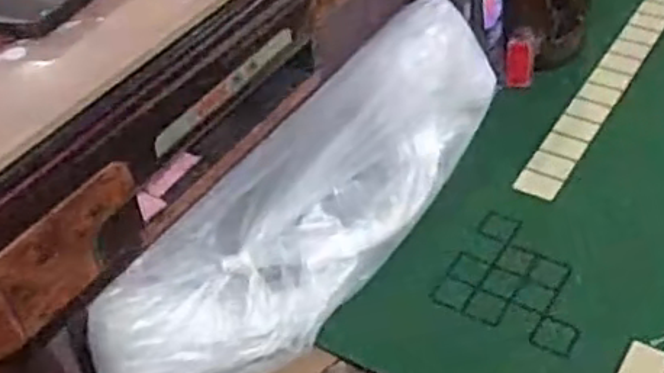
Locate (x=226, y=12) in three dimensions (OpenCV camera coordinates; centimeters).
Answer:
(-6.9, -11.5, 54.7)

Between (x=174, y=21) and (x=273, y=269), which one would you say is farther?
(x=273, y=269)

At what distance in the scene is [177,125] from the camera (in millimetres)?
535

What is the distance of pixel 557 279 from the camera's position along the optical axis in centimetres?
64.7

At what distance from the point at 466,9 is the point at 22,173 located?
18.31 inches

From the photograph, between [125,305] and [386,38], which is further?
[386,38]

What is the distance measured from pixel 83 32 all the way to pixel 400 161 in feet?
0.938

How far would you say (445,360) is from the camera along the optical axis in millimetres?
601

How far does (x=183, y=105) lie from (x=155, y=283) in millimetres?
126

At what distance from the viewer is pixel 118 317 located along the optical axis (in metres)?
0.571

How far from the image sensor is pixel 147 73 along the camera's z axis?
0.505m

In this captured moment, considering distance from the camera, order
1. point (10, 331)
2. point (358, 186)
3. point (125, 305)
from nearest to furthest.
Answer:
point (10, 331), point (125, 305), point (358, 186)

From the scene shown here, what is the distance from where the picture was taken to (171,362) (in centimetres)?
58.0

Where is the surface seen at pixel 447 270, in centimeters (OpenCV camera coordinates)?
(9.3, 6.8, 66.4)

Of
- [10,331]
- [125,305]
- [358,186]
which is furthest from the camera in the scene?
[358,186]

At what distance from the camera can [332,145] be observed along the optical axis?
0.657 metres

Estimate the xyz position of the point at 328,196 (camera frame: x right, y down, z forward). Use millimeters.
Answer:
(-3, 8, 651)

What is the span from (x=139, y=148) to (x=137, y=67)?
50mm

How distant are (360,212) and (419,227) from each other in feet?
0.245

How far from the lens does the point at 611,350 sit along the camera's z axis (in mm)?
597

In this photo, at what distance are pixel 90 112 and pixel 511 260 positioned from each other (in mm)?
355

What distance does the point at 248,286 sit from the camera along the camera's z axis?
0.599 metres

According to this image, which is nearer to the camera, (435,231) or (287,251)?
(287,251)
